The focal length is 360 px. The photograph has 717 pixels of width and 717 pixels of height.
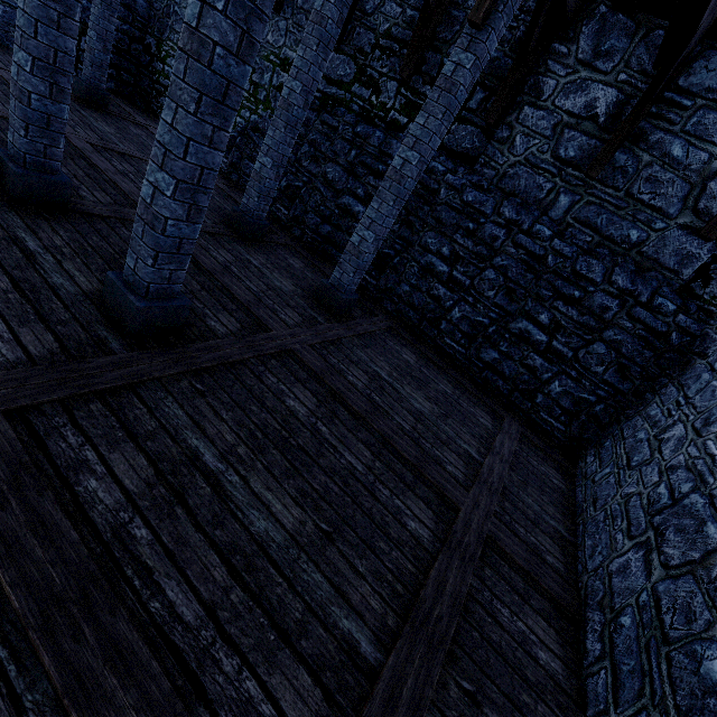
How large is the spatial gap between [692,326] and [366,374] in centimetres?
511

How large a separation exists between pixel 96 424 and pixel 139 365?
677 mm

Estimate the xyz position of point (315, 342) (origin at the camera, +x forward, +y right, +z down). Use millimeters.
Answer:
(4914, -591, -223)

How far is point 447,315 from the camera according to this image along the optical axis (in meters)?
7.11

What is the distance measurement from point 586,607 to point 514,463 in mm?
1967

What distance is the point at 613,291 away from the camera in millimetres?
5902

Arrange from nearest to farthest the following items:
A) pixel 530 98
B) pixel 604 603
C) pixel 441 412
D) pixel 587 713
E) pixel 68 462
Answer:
pixel 68 462 < pixel 587 713 < pixel 604 603 < pixel 441 412 < pixel 530 98

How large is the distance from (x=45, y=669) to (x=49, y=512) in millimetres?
716

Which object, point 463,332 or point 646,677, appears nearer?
point 646,677

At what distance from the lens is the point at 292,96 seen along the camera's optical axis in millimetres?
5809

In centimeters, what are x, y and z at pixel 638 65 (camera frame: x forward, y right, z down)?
(552, 430, -451)

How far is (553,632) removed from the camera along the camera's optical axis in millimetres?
3055

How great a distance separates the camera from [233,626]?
1.95 meters

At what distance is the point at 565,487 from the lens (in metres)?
5.36

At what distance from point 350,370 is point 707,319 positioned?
5610 mm

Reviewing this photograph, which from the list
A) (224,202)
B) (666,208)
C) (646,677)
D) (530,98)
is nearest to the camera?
(646,677)

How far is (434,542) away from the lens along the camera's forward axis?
317 cm

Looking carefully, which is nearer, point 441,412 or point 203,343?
point 203,343

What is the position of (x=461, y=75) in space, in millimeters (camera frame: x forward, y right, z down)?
(4559, 1303, -3597)

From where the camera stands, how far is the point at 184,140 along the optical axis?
2.59 meters

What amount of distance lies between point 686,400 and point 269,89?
10.7 metres

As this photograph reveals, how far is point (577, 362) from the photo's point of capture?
6234mm
